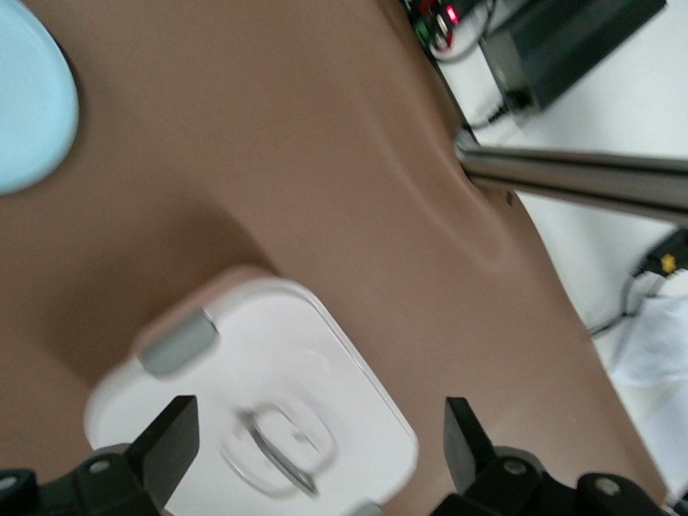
[INFO] gripper line-up move for the blue plate located at (x=28, y=97): 28.8 centimetres to the left, 19.6 centimetres up
[INFO] end effector tip to the box located at (x=344, y=376) distance: 26.8 centimetres
[INFO] forward gap from fingertips along the tool axis to the blue plate located at (x=28, y=97): 23.9 centimetres
